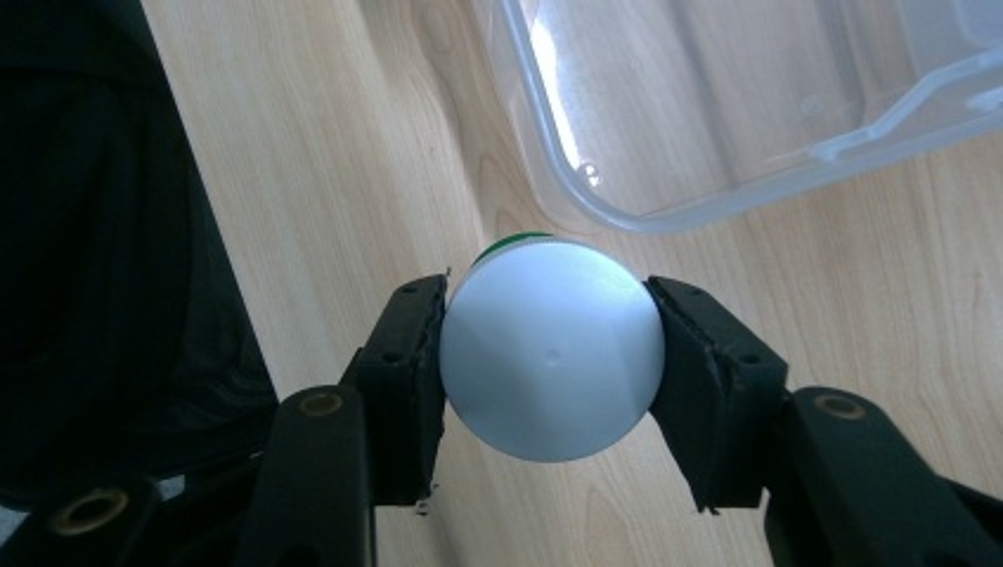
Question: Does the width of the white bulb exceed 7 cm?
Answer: No

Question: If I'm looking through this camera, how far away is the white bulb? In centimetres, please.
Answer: Approx. 8.4 cm

